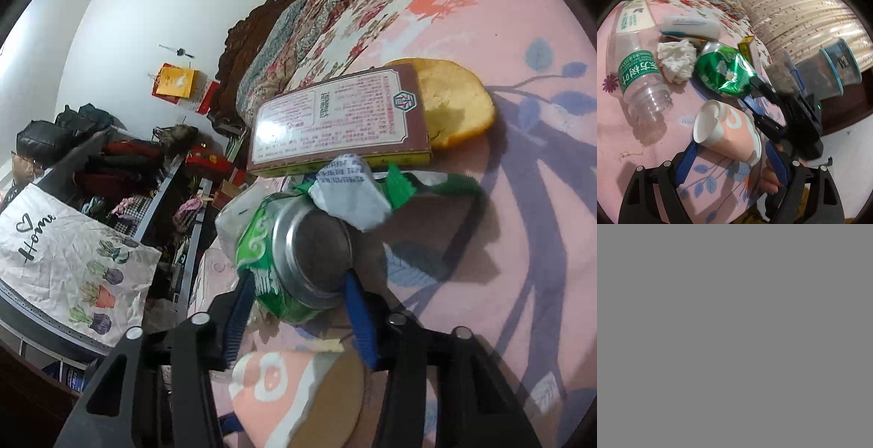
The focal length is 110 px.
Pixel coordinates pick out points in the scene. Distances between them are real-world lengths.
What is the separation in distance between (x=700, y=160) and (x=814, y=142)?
0.577 feet

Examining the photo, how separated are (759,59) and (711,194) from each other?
28.8cm

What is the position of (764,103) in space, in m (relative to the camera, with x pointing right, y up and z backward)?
(0.110, 0.041, -0.344)

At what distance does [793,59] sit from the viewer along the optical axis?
1.06m

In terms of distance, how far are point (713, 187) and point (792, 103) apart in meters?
0.16

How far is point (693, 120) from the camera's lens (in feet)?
0.44

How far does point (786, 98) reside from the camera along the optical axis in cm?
13.8

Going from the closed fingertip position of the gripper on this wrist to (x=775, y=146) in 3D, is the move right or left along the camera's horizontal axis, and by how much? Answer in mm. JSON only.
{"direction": "right", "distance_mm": 45}

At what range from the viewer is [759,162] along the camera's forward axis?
0.22 m

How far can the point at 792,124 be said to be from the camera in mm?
150

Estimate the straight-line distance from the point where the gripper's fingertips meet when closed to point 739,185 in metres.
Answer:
0.09

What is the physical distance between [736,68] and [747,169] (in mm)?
183

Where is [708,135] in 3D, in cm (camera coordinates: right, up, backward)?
(-2.4, -2.0, -10.4)

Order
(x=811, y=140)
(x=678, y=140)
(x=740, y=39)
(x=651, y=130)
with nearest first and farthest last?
1. (x=651, y=130)
2. (x=678, y=140)
3. (x=811, y=140)
4. (x=740, y=39)

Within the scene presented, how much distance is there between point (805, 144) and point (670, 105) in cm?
21.0

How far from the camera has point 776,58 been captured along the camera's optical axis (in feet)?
3.96

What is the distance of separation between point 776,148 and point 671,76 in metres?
0.15

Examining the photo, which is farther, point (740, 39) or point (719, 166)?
point (740, 39)

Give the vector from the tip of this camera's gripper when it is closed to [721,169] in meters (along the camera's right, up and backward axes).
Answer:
(-0.015, -0.045, -0.011)

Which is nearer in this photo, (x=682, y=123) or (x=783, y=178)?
(x=783, y=178)

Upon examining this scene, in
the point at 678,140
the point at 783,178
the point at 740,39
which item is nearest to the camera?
the point at 783,178

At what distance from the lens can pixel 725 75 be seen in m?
0.15

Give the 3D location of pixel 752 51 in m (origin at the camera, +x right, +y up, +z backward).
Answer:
(0.044, 0.137, -0.192)

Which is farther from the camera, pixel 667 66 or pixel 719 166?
pixel 719 166

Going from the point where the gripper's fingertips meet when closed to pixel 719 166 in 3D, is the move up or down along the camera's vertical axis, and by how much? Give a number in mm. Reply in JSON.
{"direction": "down", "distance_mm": 40}

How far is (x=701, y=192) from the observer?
0.344 ft

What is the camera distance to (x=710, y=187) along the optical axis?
117 mm
